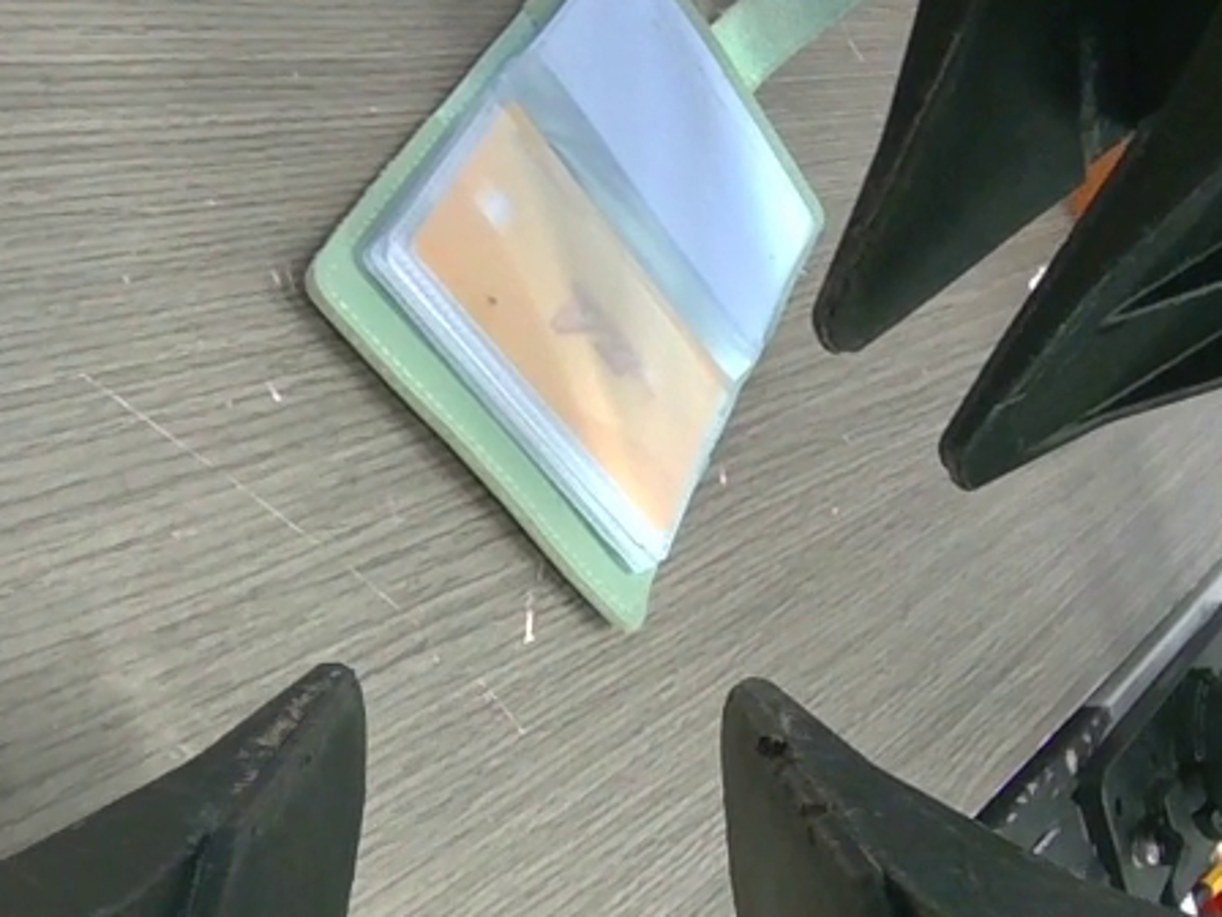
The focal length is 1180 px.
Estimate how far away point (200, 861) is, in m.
0.087
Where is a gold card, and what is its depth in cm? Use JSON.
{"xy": [522, 252], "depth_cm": 24.5}
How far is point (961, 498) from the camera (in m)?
0.386
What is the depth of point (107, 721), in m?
0.185
